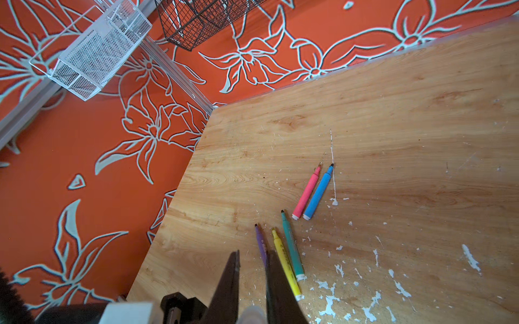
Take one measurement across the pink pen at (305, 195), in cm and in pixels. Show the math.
Physical span: about 11.9 cm
Edges: (294, 218), (320, 167)
Span in pixels = sqrt((320 - 294)^2 + (218 - 167)^2) = 57 px
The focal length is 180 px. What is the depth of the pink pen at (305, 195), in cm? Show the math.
Depth = focal length * physical span / span in pixels = 180 * 11.9 / 57 = 37.6 cm
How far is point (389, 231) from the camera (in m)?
0.287
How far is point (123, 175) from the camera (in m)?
0.596
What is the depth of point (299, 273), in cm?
31.7
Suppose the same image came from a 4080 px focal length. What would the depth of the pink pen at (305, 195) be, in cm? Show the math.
Depth = focal length * physical span / span in pixels = 4080 * 11.9 / 57 = 851.8 cm
